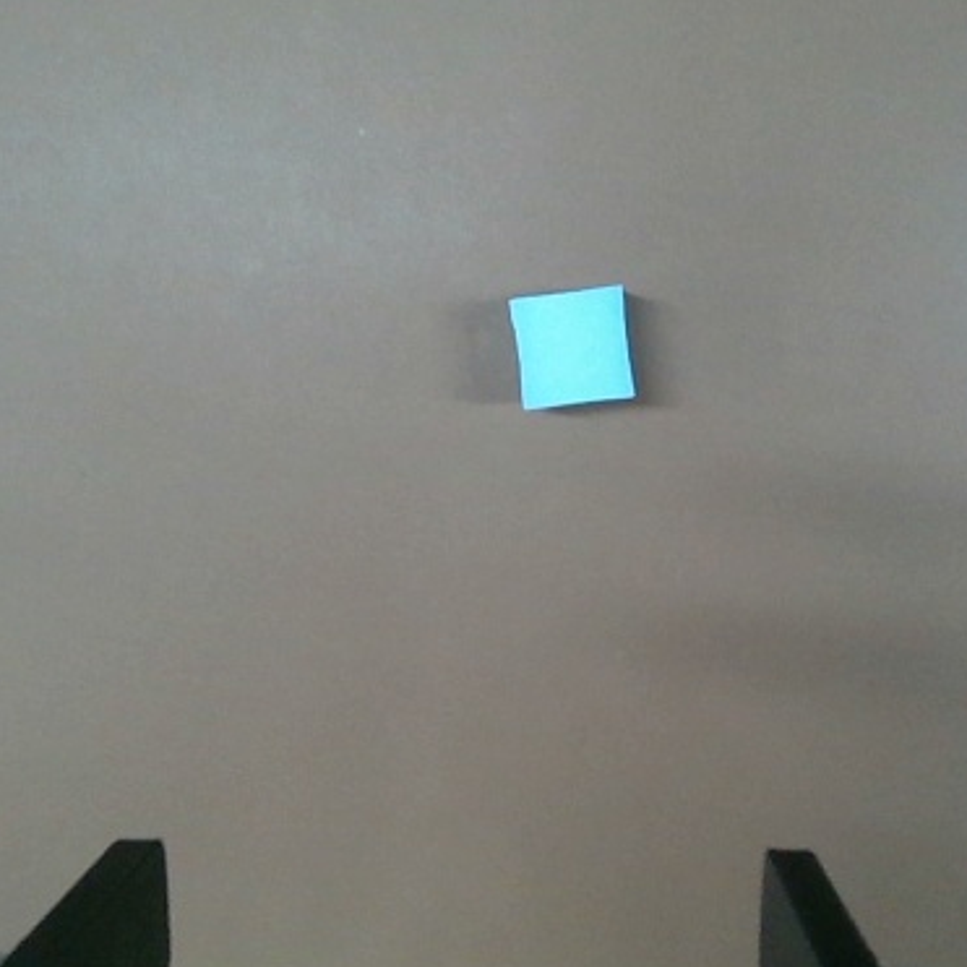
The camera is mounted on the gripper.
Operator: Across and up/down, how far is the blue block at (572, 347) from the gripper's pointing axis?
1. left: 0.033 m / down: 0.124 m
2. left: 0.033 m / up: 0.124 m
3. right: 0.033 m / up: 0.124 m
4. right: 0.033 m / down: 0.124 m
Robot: 3. right: 0.033 m / up: 0.124 m
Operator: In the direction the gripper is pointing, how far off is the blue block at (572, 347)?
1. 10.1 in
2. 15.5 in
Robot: 2. 15.5 in
